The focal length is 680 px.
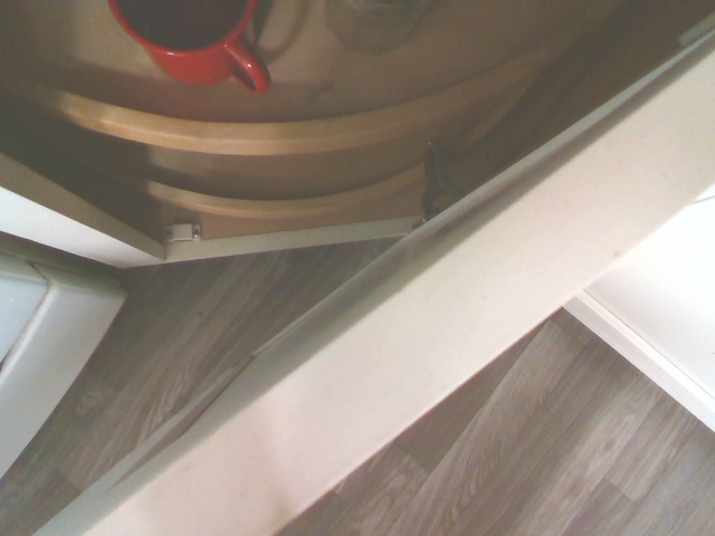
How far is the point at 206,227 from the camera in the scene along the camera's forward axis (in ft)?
2.63

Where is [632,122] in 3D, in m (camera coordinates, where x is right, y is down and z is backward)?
(0.048, -0.025, -0.121)

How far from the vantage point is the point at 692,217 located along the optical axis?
50.1 cm

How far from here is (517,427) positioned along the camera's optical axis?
928mm

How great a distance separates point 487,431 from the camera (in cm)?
92.4

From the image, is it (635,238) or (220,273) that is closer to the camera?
(635,238)

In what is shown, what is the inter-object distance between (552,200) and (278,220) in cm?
70.8

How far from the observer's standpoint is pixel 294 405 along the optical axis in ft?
0.36

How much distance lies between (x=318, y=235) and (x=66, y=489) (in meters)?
0.46

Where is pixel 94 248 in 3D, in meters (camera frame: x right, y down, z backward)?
(-0.234, -0.013, -0.604)

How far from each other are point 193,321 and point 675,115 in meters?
0.82

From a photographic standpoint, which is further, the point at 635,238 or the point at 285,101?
the point at 285,101

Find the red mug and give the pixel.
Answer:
[196, 39]

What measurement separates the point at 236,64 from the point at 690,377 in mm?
651

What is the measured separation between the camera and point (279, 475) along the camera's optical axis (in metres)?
0.11

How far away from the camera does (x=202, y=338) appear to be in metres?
0.89

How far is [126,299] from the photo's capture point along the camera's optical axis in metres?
0.88

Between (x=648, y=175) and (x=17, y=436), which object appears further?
(x=17, y=436)
